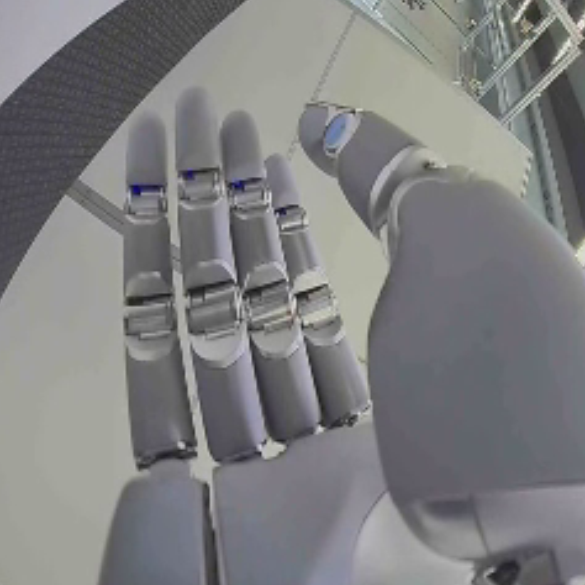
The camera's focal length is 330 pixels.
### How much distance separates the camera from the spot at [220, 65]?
About 112.1 centimetres

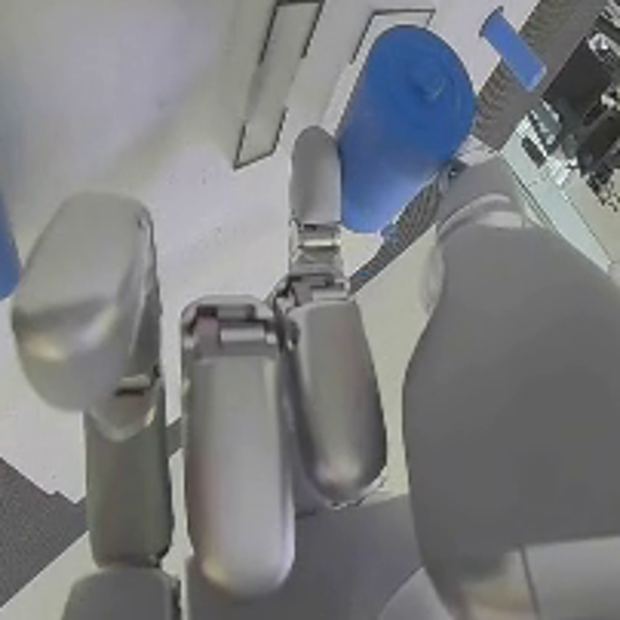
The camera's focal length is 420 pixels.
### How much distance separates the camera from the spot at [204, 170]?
About 14.8 centimetres

